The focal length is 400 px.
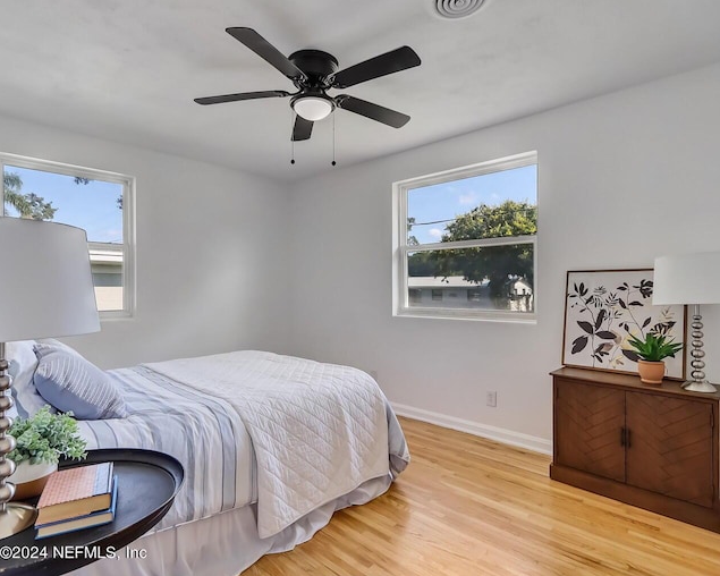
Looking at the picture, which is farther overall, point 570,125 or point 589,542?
point 570,125

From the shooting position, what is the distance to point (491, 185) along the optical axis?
3.41 meters

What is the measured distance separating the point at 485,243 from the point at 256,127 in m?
2.13

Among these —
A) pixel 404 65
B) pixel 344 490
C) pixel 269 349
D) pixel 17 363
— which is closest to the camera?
pixel 17 363

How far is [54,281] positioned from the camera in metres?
0.88

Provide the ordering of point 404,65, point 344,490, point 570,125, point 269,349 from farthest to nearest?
point 269,349
point 570,125
point 344,490
point 404,65

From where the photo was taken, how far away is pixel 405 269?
399cm

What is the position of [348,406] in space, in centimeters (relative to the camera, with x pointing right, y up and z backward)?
(-6, -67, -224)

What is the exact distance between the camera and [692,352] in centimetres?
226

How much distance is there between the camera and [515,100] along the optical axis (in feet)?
9.08

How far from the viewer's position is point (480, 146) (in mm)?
3306

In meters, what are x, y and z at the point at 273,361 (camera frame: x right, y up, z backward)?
(-0.63, -0.53, -2.89)

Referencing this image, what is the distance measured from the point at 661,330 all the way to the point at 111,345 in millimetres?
4170

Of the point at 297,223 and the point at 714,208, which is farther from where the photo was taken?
the point at 297,223

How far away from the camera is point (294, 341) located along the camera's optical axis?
4905 millimetres

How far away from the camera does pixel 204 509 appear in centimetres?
162

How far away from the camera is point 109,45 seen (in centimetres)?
212

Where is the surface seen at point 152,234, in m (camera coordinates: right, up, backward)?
(-1.96, 0.51, -3.74)

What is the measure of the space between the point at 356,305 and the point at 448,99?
2209 millimetres

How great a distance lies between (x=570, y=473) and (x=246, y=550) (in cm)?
196

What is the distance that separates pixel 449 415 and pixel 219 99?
2.97 metres

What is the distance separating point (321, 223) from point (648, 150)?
3.07 meters

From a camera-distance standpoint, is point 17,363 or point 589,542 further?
point 589,542
